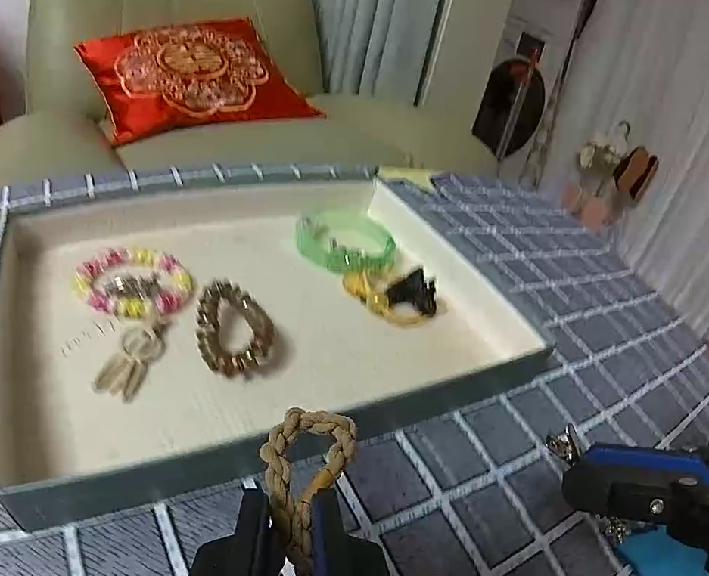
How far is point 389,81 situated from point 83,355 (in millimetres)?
1175

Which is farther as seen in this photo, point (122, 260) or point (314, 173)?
point (314, 173)

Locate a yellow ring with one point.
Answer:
(400,301)

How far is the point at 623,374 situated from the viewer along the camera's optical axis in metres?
0.322

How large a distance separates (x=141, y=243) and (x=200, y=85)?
0.634 meters

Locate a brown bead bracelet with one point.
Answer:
(237, 336)

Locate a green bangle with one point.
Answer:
[345,241]

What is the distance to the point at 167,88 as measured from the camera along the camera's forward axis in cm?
76.4

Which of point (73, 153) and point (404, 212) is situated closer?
point (404, 212)

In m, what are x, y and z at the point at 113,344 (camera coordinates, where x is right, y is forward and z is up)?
(-0.123, 0.216, -0.025)

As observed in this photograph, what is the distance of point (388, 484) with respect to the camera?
195 millimetres

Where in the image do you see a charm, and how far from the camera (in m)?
(128, 368), 0.203 m

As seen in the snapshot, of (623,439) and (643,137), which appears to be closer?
(623,439)

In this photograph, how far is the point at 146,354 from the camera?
0.702 feet

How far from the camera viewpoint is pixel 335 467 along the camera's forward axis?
0.424 ft

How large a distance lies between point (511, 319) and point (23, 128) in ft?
2.472

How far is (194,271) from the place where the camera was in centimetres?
28.0

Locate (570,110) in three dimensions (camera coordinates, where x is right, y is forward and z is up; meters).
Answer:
(1.156, 2.193, 0.989)

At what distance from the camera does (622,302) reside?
42.6cm

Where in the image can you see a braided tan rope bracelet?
(308, 444)

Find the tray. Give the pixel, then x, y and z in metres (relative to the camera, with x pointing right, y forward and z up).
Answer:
(209, 479), at (-0.056, 0.166, -0.074)

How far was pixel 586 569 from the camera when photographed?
17.9cm

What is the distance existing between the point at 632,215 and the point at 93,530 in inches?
97.62
